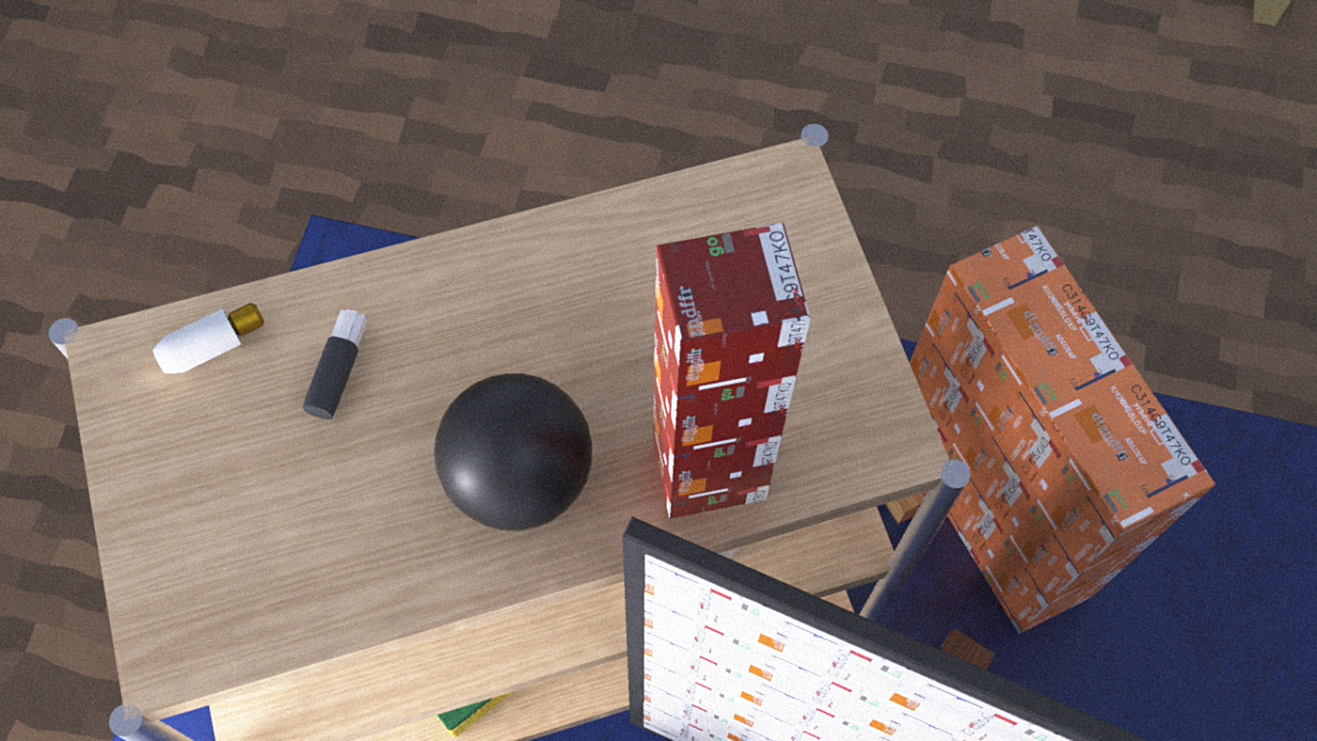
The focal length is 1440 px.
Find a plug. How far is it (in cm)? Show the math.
Position in the image: (335, 365)
Opposite edges: (316, 416), (355, 311)
Size in the image = √((355 - 316)² + (416 - 311)²) = 112 px
Actual size ≈ 5.2 cm
Depth = focal length × actual size / size in the image = 1440 × 5.2 / 112 = 66.9 cm
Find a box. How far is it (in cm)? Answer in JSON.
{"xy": [1046, 431], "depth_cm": 76.7}
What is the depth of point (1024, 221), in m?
2.078
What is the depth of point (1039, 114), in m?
2.152
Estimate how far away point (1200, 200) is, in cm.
209.5
